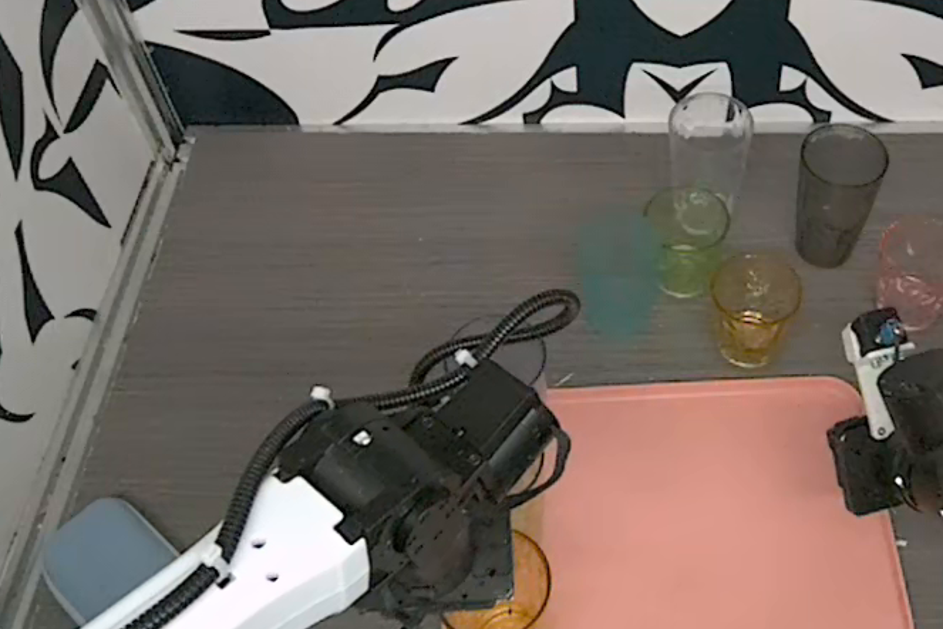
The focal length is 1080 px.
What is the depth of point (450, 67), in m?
1.226
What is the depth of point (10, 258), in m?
0.996
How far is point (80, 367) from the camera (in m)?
1.098
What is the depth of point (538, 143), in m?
1.269
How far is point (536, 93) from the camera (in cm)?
126.2
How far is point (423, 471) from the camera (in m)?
0.539
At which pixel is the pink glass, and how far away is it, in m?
(918, 275), 1.106 m
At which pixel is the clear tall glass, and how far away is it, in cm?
(709, 134), 110.4 cm
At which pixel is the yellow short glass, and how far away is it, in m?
(750, 296), 1.034 m
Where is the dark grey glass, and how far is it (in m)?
(837, 185), 1.048 m
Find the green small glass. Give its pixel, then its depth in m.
(687, 226), 1.131 m
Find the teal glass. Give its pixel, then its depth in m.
(622, 292), 1.075 m
